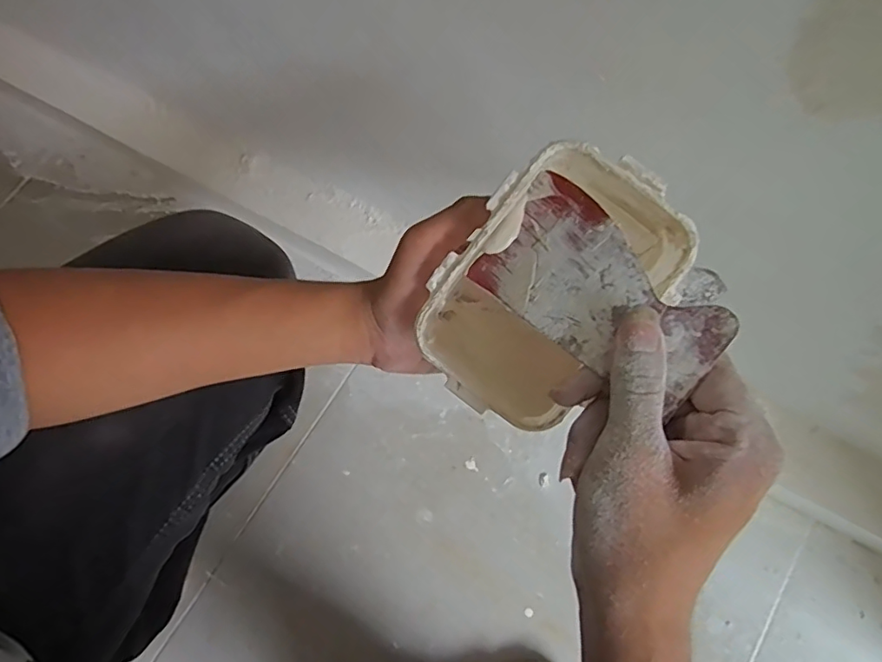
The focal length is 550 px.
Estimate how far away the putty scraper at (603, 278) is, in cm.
26.7
